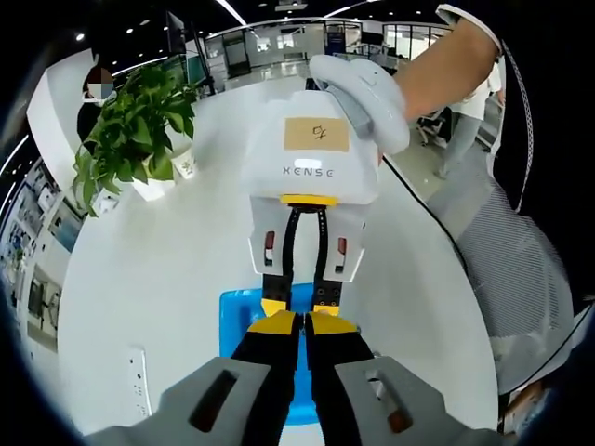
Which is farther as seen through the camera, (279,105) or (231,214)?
(231,214)

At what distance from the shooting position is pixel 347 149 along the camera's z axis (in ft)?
0.242

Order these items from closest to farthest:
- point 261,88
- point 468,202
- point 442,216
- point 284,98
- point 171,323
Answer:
1. point 171,323
2. point 468,202
3. point 442,216
4. point 284,98
5. point 261,88

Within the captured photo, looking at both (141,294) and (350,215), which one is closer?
(350,215)

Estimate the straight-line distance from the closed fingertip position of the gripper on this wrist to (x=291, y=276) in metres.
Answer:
0.042

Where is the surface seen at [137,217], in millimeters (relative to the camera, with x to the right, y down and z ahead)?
(-452, -18, 402)

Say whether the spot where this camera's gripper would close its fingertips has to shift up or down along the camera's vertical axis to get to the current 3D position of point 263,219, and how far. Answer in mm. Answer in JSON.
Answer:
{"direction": "up", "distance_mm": 62}

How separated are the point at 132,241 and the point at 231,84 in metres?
4.730

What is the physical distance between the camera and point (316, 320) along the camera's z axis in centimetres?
10.0

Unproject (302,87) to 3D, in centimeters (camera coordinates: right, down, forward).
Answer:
(0.9, -79.5, 94.2)

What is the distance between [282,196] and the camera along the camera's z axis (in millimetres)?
87

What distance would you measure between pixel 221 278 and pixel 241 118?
0.677m

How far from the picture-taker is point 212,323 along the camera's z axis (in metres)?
0.242

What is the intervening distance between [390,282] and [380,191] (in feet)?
0.620

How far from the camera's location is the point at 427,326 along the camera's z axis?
20.9 cm

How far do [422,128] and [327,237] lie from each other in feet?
7.894

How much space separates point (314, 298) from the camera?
5.78 inches

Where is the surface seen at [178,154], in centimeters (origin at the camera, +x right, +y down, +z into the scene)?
(-30.9, -17.7, 40.4)

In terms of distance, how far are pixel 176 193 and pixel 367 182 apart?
0.507 meters

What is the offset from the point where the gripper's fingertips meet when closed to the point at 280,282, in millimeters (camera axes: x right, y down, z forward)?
(-20, -13, 33)

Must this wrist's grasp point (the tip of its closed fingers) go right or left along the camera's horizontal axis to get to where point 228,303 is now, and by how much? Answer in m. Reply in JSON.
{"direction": "left", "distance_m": 0.095}

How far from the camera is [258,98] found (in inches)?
34.10

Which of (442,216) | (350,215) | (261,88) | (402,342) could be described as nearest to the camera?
(350,215)

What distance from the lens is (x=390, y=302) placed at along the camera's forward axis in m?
0.242

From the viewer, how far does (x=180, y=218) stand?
37.7cm

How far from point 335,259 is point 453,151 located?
174.7 centimetres
